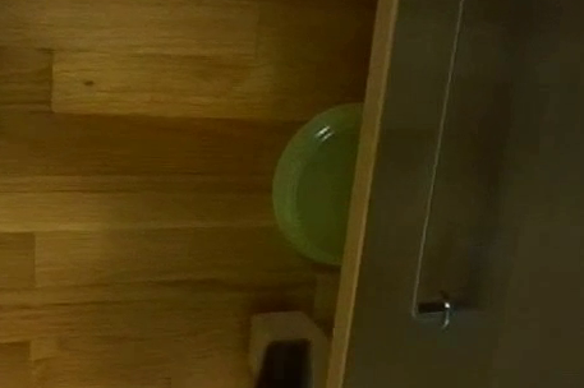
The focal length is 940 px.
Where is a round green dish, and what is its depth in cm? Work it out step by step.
Pixel: (321, 151)
Endpoints: (303, 254), (322, 112)
Span in the image = sqrt((322 - 303)**2 + (254 - 112)**2) = 143 px
Physical span ~ 15.1 cm
Distance from the camera = focal length * physical span / span in the image = 940 * 15.1 / 143 = 99.3 cm
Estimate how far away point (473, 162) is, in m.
0.613
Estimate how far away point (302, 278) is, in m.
1.025
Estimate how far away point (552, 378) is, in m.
0.548
